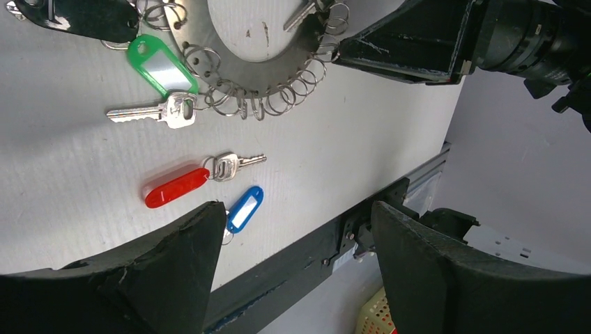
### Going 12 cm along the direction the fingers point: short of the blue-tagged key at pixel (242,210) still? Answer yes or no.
no

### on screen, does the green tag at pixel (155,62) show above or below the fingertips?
above

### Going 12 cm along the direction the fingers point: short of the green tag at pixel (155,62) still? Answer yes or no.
no

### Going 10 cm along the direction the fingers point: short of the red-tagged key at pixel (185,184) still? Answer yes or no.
no

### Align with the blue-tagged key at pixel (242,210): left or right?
left

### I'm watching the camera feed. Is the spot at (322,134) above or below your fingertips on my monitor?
above

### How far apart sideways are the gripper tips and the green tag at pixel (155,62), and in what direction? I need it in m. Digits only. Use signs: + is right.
-0.078

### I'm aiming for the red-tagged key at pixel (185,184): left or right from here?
left

